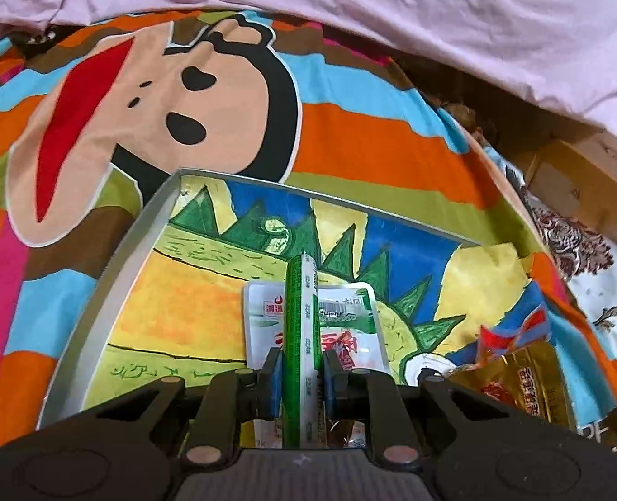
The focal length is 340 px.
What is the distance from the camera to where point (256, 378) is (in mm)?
103

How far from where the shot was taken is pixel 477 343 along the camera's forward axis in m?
0.246

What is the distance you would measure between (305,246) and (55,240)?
20.3 cm

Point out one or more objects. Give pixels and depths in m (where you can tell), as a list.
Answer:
- bright cartoon-monkey bedsheet (164, 112): 0.282 m
- metal tray (119, 288): 0.197 m
- gold packet (521, 392)
- white-and-green snack pack (345, 324): 0.225 m
- green-and-white snack packet (300, 324): 0.141 m
- pink cloth (435, 21): 0.382 m

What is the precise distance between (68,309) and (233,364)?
0.111 metres

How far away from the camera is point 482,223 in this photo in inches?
13.66

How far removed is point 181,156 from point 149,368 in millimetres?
194

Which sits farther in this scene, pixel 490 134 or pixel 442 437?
pixel 490 134

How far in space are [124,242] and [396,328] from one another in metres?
0.206

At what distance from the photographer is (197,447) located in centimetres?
5.8

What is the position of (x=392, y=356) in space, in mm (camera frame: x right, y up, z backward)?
(60, -74, -225)

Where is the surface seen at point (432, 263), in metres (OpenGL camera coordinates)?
(0.115, -0.011, -0.299)

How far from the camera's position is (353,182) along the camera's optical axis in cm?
33.1

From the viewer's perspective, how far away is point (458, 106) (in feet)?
1.548

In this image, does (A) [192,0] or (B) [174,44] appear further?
(A) [192,0]

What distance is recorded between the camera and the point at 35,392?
12.3cm

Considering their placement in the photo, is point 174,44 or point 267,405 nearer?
point 267,405

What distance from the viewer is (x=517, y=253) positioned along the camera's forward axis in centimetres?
31.6
